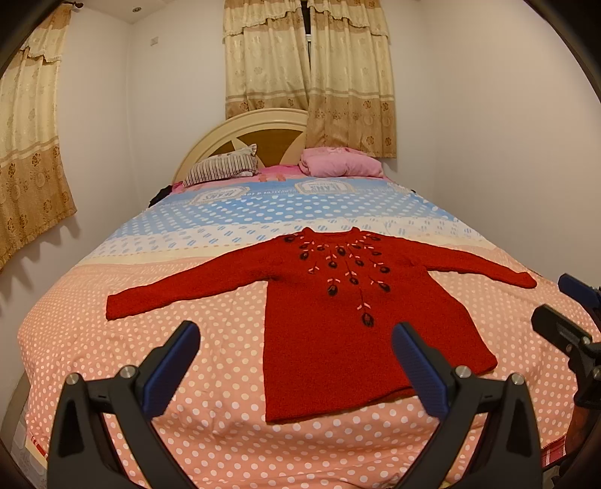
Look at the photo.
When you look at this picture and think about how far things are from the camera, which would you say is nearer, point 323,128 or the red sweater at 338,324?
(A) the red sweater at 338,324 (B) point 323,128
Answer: A
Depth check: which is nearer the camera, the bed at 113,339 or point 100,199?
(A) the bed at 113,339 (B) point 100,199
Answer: A
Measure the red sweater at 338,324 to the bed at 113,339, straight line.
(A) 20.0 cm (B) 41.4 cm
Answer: B
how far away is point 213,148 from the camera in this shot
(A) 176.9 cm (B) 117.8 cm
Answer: A
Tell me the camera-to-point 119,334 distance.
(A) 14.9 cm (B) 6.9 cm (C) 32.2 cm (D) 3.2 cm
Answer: C
